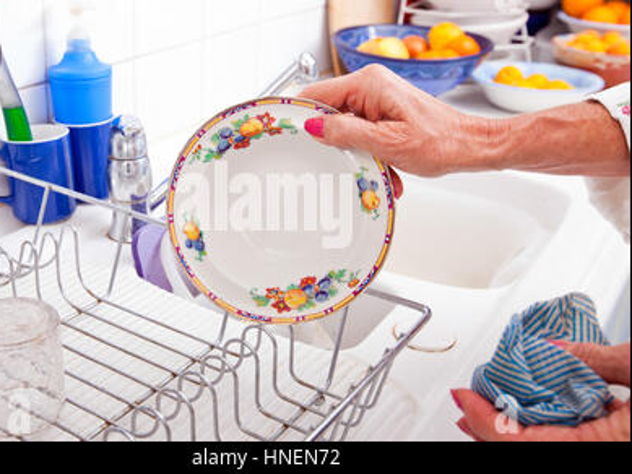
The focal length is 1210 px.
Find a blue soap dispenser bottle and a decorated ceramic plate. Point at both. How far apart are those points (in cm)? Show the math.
Blue soap dispenser bottle: pixel (80, 80), depth ~ 117.8 cm
Decorated ceramic plate: pixel (278, 215), depth ~ 105.5 cm
Offset in the image plane ~ 23.3 cm
Depth offset = 117.8 - 105.5 = 12.3 cm
Distance = sqrt(offset in the image plane**2 + depth offset**2) = sqrt(23.3**2 + 12.3**2) = 26.3 cm
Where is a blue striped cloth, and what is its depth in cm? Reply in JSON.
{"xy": [546, 366], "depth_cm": 87.8}
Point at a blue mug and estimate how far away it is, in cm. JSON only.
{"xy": [36, 166], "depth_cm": 115.5}
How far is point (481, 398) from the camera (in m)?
0.90
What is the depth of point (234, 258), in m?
1.03
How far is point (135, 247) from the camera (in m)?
1.17
